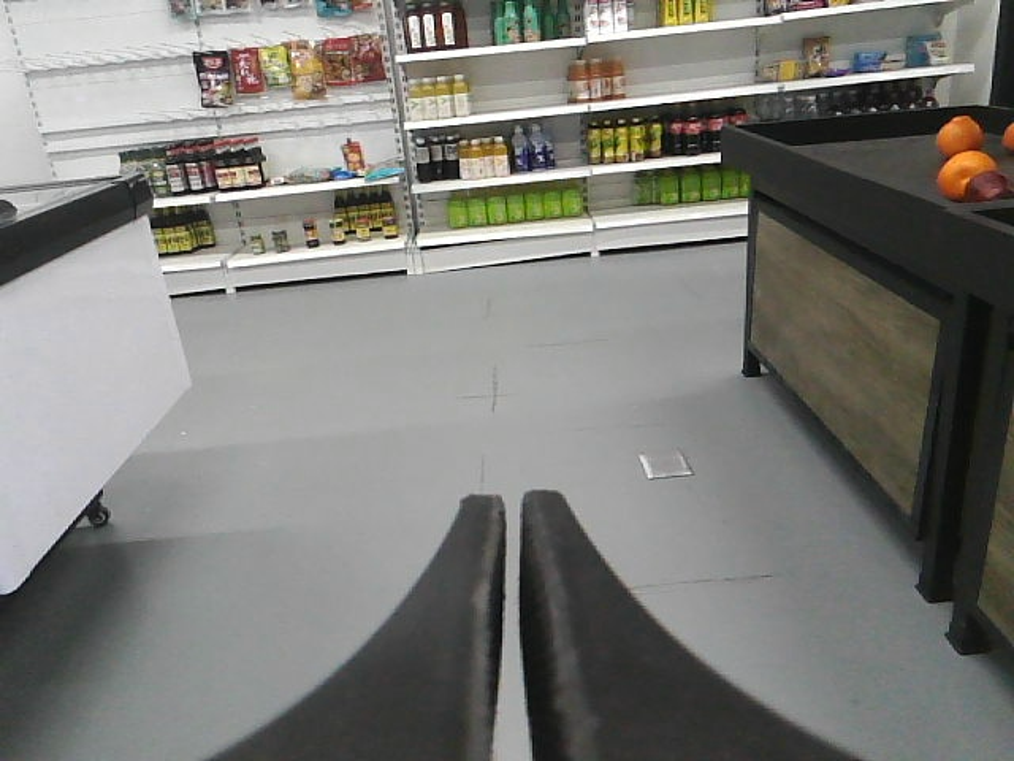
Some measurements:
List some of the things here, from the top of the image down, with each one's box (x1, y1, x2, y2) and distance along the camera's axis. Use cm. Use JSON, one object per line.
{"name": "snack bag", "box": [287, 40, 326, 100], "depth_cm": 395.8}
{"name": "snack bag", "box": [258, 44, 293, 87], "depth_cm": 397.0}
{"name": "snack bag", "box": [230, 48, 266, 95], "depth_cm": 399.1}
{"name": "snack bag", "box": [193, 51, 233, 108], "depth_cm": 397.5}
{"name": "white store shelf", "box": [404, 103, 588, 132], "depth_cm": 383.0}
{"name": "black produce stand", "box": [722, 106, 1014, 652], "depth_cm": 152.0}
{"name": "orange fruit", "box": [936, 116, 985, 157], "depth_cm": 172.8}
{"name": "orange fruit", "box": [936, 151, 998, 201], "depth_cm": 141.8}
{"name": "green bottle", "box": [680, 166, 702, 203], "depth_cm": 409.2}
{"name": "white checkout counter", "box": [0, 178, 190, 595], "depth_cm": 151.1}
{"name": "green bottle", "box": [543, 187, 564, 219], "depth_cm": 411.1}
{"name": "green bottle", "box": [447, 193, 469, 228], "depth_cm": 407.5}
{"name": "white store shelf", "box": [415, 216, 593, 249], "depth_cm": 407.3}

